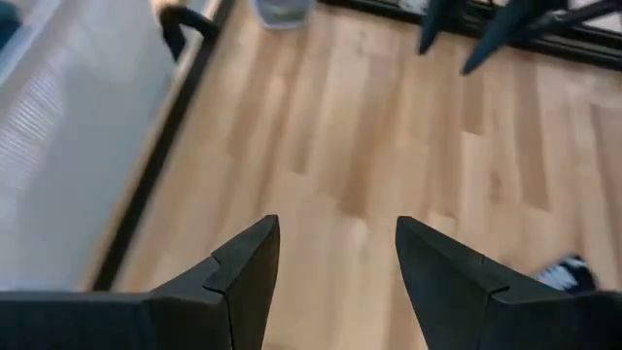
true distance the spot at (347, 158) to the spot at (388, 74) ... 17.5 centimeters
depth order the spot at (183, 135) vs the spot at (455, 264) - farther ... The spot at (183, 135)
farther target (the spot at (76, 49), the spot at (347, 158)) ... The spot at (347, 158)
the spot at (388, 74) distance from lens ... 52.1 centimeters
